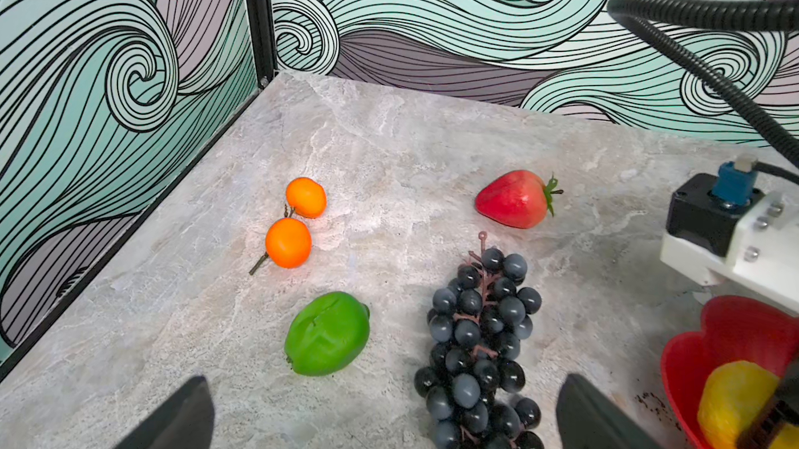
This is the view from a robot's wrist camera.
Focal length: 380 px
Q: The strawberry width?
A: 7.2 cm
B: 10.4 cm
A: A: 7.2 cm
